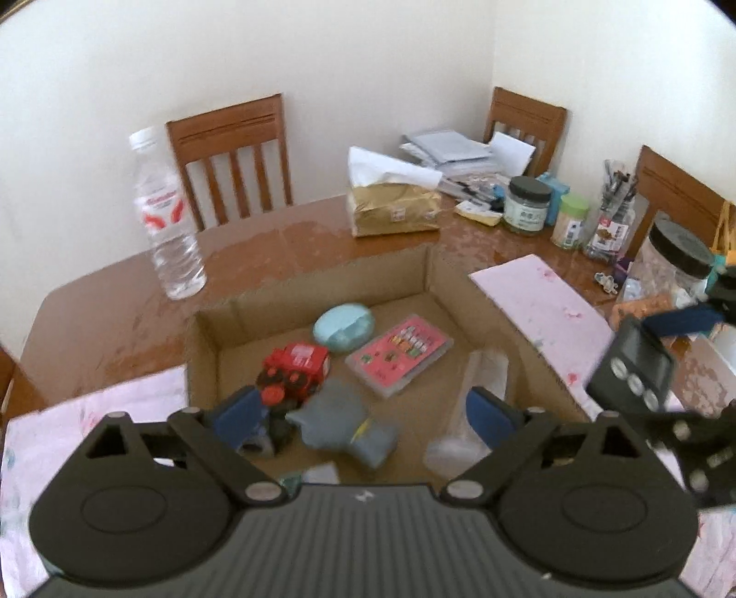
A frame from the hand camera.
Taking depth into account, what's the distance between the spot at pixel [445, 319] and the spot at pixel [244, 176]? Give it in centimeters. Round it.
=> approx. 95 cm
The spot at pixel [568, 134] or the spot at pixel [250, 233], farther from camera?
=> the spot at pixel [568, 134]
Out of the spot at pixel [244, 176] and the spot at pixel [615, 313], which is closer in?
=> the spot at pixel [615, 313]
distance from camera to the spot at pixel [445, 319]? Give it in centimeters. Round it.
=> approx. 34 cm
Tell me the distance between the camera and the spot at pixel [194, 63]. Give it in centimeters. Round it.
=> approx. 75 cm
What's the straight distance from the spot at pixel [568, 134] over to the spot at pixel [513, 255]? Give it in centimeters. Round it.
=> approx. 91 cm
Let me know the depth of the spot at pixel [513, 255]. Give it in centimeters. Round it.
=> approx. 45 cm
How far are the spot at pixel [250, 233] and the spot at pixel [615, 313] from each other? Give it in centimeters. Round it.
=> approx. 53 cm
